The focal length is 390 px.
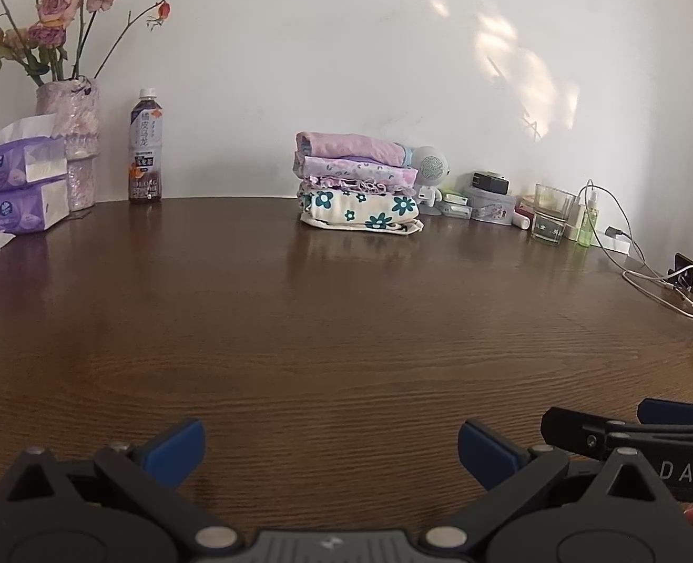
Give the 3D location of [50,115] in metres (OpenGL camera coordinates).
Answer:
(-0.436, 0.269, -0.428)

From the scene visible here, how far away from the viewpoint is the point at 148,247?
41.0 cm

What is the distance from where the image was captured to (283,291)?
1.088 ft

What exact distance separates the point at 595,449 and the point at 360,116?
2.391ft

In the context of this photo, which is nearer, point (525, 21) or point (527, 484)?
point (527, 484)

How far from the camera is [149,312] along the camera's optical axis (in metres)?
0.271

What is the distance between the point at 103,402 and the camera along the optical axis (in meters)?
0.173

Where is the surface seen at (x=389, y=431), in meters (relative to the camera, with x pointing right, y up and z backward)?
(0.022, -0.074, -0.186)

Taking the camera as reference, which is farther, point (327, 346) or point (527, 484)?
point (327, 346)

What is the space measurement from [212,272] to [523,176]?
2.581 feet

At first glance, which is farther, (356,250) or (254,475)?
(356,250)

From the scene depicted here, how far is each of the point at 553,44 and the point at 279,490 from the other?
1054 mm

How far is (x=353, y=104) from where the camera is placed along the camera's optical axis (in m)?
0.720

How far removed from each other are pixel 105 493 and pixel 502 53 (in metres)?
0.968

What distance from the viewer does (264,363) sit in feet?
0.750

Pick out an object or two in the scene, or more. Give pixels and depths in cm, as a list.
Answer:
- drink bottle [146, 161]: 60.7 cm
- brown wooden table [312, 329]: 27.5 cm

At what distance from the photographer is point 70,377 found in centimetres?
18.6

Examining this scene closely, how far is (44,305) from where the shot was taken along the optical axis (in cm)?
26.0
